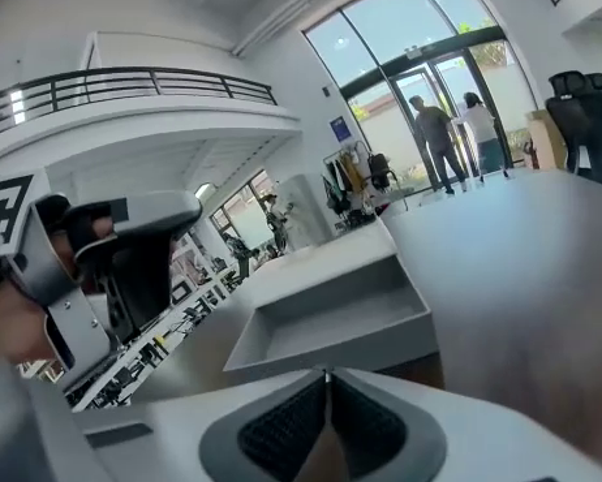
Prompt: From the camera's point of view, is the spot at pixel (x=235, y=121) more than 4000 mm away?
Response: no

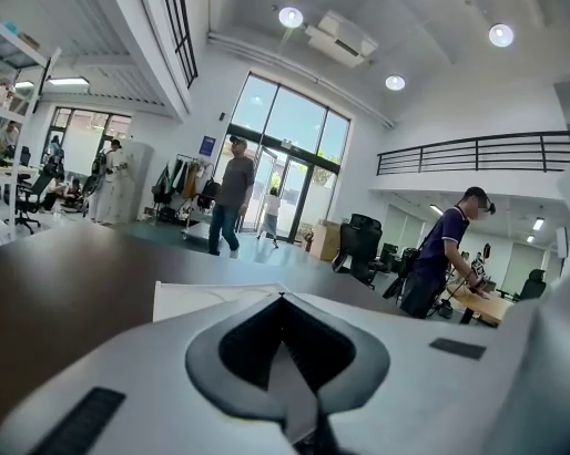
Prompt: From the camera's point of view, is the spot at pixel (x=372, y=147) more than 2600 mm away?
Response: yes

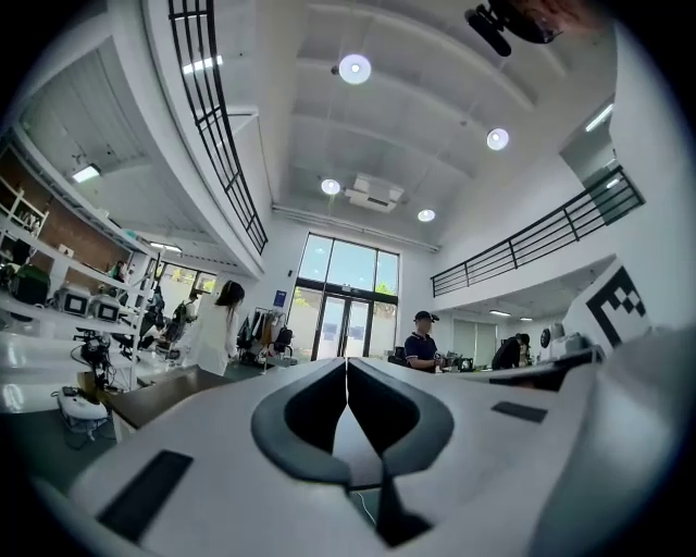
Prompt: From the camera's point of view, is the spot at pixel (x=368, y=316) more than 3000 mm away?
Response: yes

